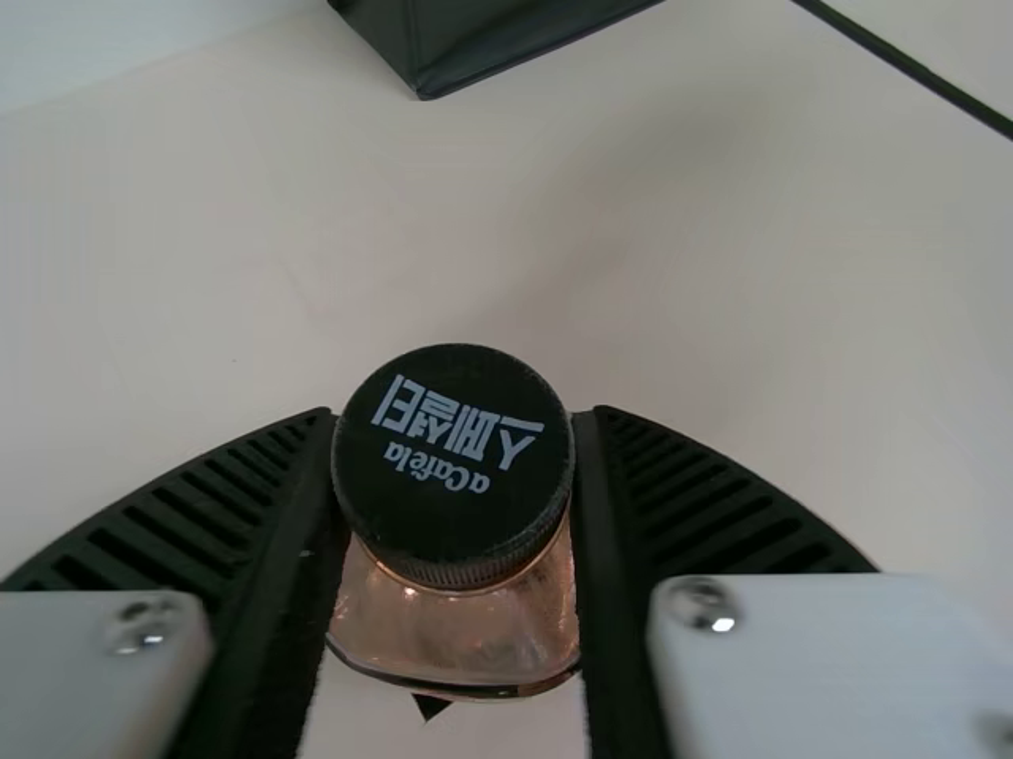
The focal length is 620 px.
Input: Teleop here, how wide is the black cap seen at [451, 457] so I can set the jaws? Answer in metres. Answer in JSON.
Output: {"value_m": 0.039}
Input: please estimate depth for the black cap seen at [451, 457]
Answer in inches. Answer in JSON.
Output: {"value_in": 4.0}
